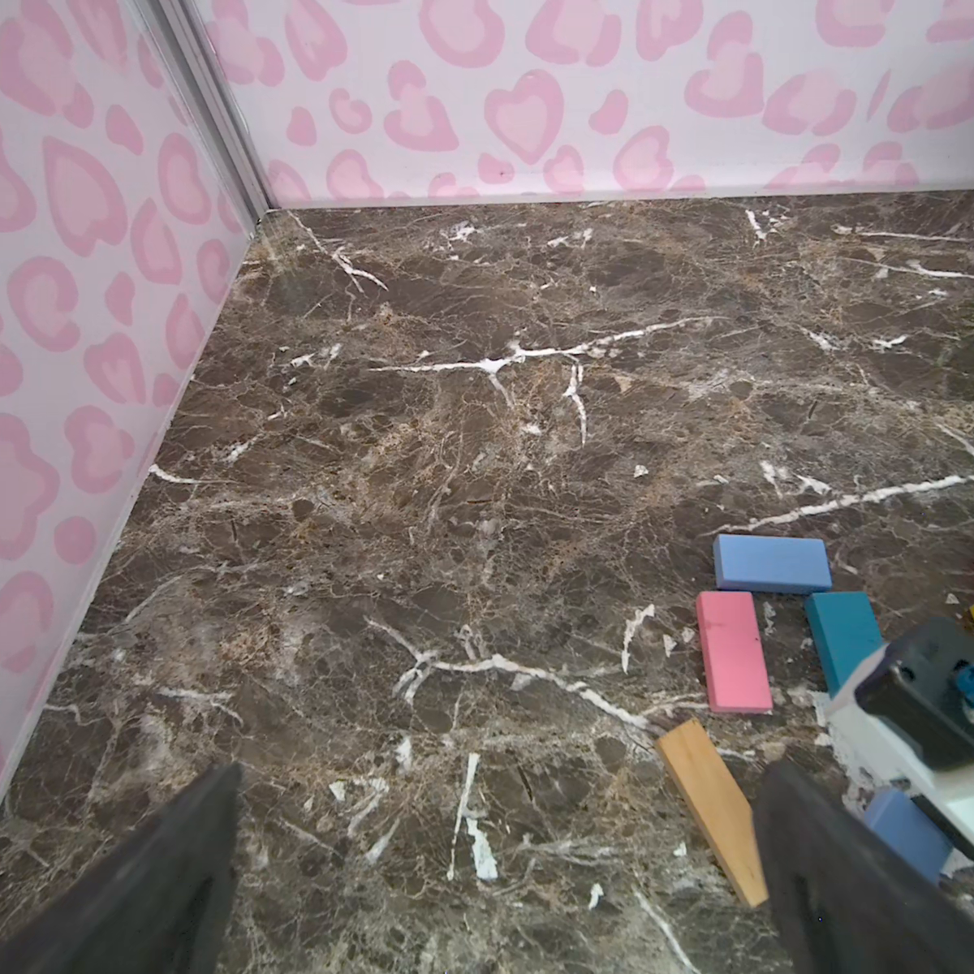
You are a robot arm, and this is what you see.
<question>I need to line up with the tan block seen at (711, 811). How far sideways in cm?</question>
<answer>10.5 centimetres to the right</answer>
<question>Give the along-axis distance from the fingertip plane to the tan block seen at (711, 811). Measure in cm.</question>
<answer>10.7 centimetres</answer>
